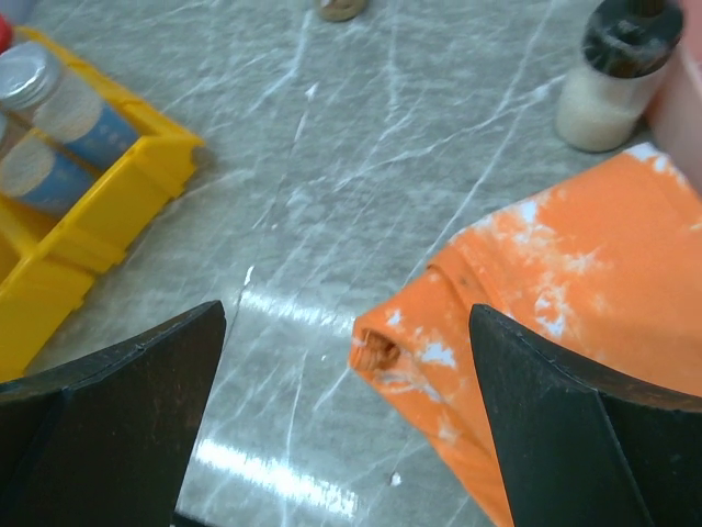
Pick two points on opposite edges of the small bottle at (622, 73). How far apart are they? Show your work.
True size ~ 6.0 cm
Endpoints: (578, 56), (658, 87)
Size in the image = sqrt((658 - 578)**2 + (87 - 56)**2) = 86 px
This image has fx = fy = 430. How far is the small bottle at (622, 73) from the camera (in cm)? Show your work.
Distance = focal length * true size / size in the image = 430 * 6.0 / 86 = 30.0 cm
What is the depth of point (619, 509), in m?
0.067
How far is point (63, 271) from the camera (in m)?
0.396
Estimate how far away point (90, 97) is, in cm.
38.3
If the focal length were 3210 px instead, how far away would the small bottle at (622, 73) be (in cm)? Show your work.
Distance = focal length * true size / size in the image = 3210 * 6.0 / 86 = 224.0 cm
